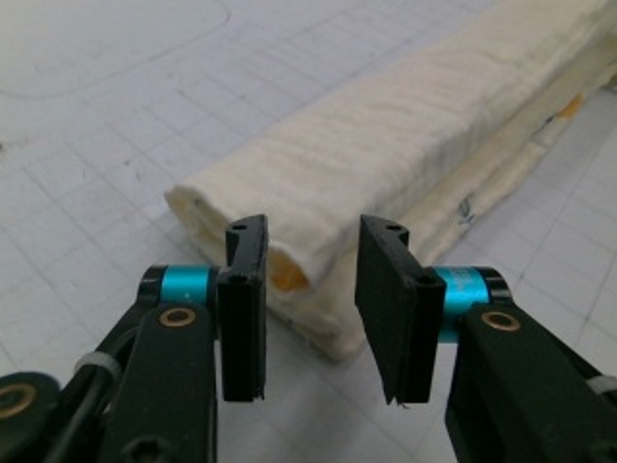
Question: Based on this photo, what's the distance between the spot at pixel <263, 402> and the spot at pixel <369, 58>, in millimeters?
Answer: Roughly 198 millimeters.

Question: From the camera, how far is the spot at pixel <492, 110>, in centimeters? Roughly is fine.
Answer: It's about 18 centimeters away.

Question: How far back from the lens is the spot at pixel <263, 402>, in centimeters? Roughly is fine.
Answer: Approximately 12 centimeters.

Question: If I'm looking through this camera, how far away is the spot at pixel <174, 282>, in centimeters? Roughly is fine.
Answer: Depth: 8 centimeters.

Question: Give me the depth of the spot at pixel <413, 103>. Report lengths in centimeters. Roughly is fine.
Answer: Estimated at 17 centimeters.

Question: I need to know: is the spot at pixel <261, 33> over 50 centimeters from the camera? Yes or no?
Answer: no

